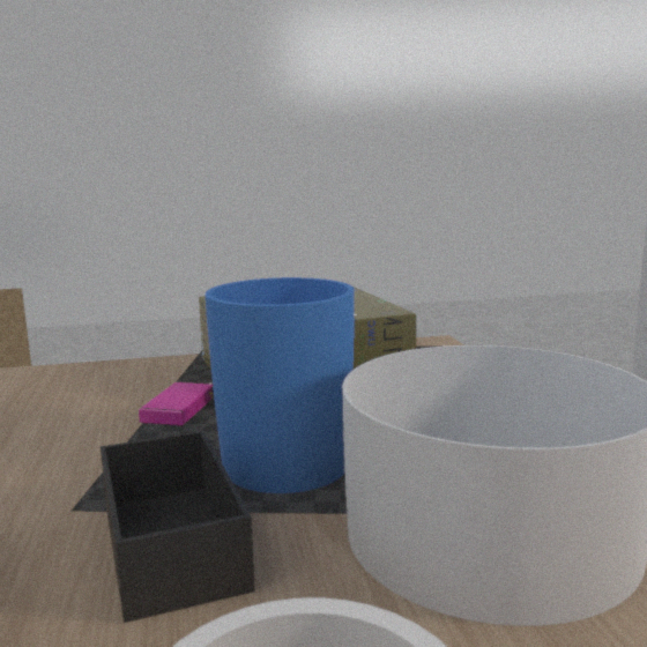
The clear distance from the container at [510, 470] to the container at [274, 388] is 1.8 cm.
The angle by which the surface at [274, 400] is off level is 88 deg.
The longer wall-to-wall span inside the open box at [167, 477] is 8.5 cm.
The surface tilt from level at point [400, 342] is 90 deg.
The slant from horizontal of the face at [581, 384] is 89 deg.
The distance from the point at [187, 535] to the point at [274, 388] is 9.2 cm.
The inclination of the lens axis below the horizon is 14 deg.
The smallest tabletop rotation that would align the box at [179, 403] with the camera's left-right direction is 77 deg.
